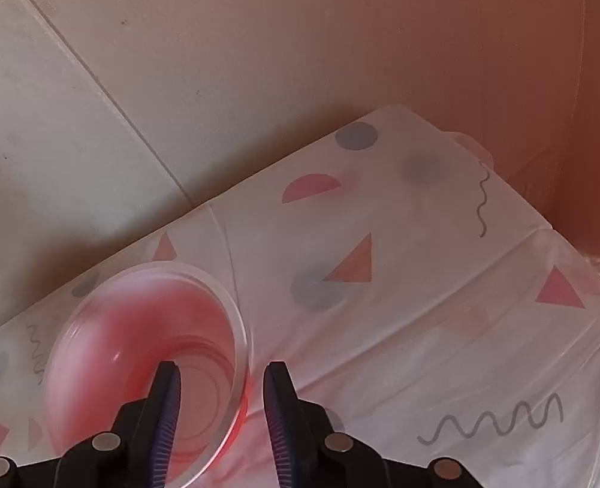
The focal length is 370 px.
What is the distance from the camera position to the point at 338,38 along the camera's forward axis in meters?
0.276

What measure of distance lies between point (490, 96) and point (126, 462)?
509 millimetres

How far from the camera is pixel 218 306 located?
0.160 m

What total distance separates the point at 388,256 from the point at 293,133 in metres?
0.170

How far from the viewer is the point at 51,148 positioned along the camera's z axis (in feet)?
0.724

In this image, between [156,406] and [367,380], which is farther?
[367,380]

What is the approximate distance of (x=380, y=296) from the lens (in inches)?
7.19

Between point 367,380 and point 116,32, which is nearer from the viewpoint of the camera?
point 367,380

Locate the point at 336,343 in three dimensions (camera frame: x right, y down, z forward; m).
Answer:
(0.019, 0.048, 0.175)

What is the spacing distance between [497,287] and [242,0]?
241mm

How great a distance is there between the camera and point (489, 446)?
0.416ft

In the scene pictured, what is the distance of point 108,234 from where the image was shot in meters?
0.293

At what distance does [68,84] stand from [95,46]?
0.033 metres

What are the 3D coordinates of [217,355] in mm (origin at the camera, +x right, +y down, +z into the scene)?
(-42, 59, 185)

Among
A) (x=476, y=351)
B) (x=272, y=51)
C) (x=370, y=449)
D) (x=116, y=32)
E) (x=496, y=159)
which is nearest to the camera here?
(x=370, y=449)

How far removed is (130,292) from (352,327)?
0.374 ft

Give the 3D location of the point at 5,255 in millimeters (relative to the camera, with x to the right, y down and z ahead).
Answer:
(-253, 5, 247)

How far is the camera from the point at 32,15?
15.5cm

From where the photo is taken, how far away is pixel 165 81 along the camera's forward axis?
0.236 m

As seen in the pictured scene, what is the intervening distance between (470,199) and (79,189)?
28.0 cm

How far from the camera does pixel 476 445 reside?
0.129m

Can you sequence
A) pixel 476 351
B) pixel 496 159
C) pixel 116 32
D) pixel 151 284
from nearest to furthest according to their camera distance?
pixel 476 351 < pixel 151 284 < pixel 116 32 < pixel 496 159
